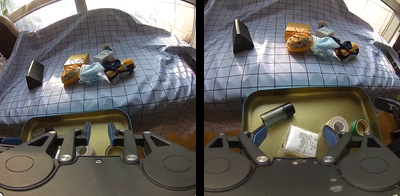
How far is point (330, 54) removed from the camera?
336 millimetres

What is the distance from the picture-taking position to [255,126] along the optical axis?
0.690ft

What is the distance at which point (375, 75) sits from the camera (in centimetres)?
33.2

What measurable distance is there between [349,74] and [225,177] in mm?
343

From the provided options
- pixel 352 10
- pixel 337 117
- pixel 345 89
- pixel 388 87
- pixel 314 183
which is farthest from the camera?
pixel 352 10

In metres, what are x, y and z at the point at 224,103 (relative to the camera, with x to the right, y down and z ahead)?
(-0.187, 0.012, 0.227)

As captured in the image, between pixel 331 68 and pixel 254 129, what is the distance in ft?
0.824

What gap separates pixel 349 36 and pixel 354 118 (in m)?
0.417

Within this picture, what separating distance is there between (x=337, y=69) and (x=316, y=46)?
0.091m

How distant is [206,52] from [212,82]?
0.547 feet

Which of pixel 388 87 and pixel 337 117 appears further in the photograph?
pixel 388 87

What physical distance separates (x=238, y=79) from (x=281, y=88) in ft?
0.359

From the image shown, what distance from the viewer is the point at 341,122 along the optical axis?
0.733 feet

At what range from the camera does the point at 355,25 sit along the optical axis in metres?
0.522

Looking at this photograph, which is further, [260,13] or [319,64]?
[260,13]

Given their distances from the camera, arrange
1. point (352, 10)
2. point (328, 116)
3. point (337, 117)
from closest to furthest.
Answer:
point (337, 117) < point (328, 116) < point (352, 10)

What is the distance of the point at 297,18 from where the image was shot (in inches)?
17.35

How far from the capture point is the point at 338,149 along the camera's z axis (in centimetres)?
6.8

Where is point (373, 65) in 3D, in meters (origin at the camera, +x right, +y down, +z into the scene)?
(0.273, -0.122, 0.351)

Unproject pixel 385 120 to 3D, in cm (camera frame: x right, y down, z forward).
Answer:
(70.7, 18.4, 74.9)

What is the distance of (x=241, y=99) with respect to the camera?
9.22 inches

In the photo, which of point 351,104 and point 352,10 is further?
point 352,10

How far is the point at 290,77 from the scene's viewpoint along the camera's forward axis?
26.5 centimetres
